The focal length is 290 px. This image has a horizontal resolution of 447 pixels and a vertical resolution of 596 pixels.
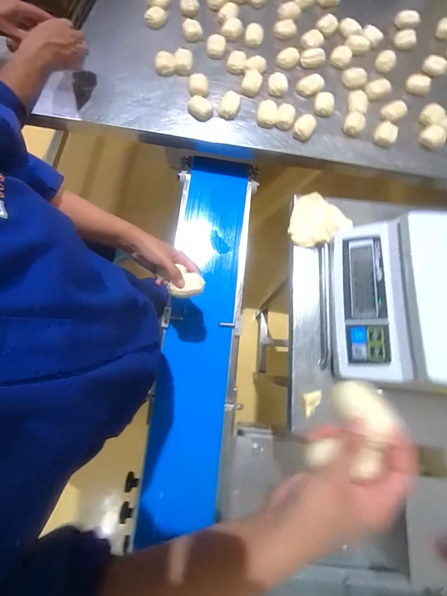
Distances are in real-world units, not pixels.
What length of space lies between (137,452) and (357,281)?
2.816ft

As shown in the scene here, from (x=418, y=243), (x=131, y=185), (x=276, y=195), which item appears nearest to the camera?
(x=418, y=243)

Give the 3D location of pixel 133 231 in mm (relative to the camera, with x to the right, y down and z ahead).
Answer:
(-155, -117, 489)

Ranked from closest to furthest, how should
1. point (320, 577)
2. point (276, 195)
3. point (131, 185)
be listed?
point (320, 577) → point (131, 185) → point (276, 195)

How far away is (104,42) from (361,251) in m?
0.822

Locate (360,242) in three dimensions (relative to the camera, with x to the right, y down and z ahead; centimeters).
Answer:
(22.1, -9.4, 47.1)

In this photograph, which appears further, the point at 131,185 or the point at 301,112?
the point at 131,185

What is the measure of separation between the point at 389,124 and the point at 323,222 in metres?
0.363

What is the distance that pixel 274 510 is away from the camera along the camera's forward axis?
0.267 meters

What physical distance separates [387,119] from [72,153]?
803 mm

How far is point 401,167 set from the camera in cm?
68.2

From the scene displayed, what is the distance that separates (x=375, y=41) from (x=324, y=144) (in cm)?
36.6

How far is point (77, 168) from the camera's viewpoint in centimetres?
76.4

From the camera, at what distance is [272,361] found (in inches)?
52.93

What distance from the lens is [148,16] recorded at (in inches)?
28.12

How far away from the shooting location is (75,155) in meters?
0.741

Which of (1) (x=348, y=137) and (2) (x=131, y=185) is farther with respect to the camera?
(2) (x=131, y=185)

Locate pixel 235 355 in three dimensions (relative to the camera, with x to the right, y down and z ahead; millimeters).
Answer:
(25, 125, 675)

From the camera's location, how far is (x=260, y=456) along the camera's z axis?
657 mm

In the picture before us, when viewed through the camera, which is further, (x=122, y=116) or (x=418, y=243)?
(x=122, y=116)

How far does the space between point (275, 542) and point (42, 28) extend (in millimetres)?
851

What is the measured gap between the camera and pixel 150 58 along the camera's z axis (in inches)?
27.33

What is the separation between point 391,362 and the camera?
0.417m
